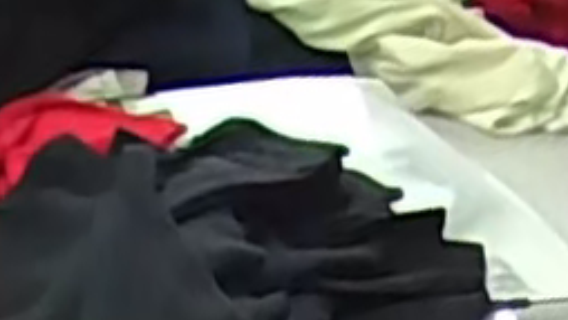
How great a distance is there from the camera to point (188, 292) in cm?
59.0

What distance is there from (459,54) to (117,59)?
319 millimetres

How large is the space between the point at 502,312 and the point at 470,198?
0.193m

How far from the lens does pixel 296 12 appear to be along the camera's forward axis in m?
1.225

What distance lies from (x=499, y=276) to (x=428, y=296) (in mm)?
94

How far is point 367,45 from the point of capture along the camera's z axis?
123.8 centimetres

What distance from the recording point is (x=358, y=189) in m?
0.918

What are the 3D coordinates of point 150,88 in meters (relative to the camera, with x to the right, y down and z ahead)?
(-0.108, -0.058, 1.105)

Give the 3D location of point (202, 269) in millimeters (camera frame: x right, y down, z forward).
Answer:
(-38, 51, 629)

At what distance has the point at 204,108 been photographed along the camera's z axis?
1103 mm

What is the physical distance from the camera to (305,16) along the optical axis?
1.225 meters

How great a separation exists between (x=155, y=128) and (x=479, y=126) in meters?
0.326

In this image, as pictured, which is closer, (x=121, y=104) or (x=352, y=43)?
(x=121, y=104)

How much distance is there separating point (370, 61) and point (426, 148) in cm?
19.6

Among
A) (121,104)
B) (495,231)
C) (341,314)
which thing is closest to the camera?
(341,314)

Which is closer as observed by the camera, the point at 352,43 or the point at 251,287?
the point at 251,287

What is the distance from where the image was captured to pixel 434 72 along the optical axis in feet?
4.008

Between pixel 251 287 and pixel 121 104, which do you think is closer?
pixel 251 287

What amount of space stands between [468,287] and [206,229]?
8.39 inches

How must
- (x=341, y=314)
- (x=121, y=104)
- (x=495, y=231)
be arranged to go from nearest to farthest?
(x=341, y=314) < (x=495, y=231) < (x=121, y=104)

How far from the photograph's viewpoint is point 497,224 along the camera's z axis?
965 mm

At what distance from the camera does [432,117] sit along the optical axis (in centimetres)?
120.9

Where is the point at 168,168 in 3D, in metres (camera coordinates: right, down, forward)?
(-0.065, 0.005, 0.768)
